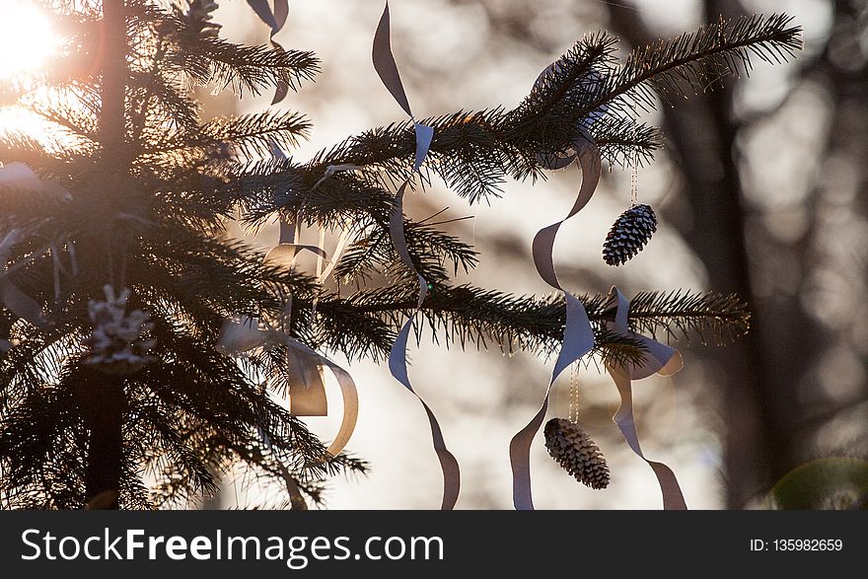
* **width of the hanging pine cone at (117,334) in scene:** 0.05 metres
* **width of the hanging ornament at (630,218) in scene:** 0.04 metres
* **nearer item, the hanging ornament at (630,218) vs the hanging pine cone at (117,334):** the hanging pine cone
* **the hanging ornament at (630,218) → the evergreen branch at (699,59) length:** 0.17 metres
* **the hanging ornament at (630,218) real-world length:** 0.15 metres
